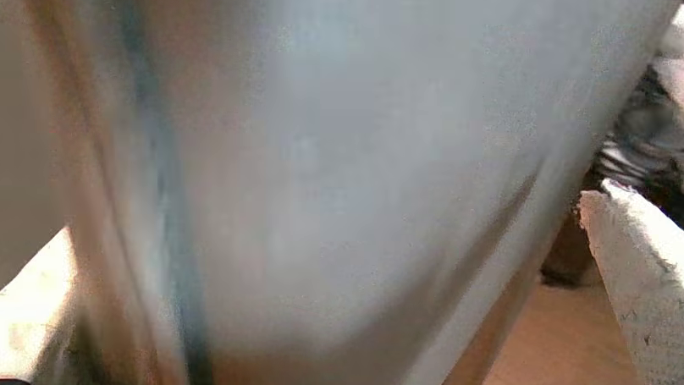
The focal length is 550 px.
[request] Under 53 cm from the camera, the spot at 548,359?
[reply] Nope
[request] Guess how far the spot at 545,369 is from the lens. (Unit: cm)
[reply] 90.2 cm
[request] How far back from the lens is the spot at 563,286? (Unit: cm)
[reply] 103.1 cm
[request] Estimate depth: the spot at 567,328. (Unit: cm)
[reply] 97.0 cm
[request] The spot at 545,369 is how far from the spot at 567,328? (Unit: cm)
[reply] 10.6 cm
